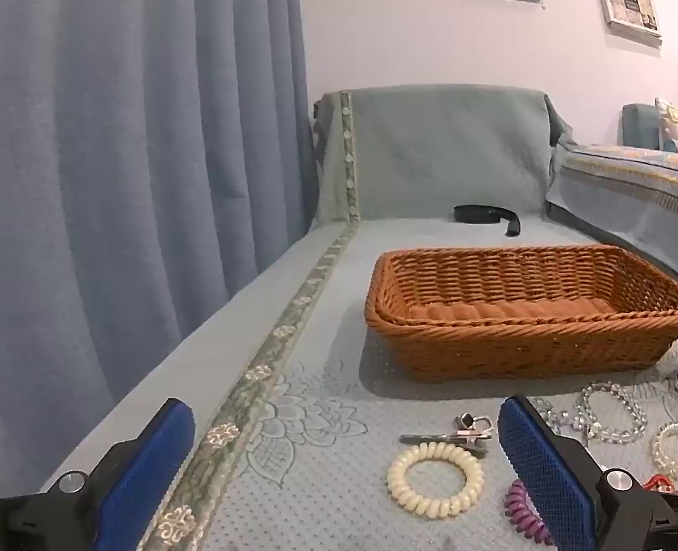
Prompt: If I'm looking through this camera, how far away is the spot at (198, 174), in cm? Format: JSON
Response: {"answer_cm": 61.2}

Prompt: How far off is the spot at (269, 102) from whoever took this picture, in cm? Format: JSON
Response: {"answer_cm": 85.3}

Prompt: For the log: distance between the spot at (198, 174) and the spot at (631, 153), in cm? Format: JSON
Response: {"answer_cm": 97.5}

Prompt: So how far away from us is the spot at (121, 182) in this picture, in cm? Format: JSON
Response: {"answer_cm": 42.4}

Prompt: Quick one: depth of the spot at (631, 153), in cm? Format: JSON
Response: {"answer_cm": 70.6}

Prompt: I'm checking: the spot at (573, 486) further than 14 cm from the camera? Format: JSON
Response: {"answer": false}

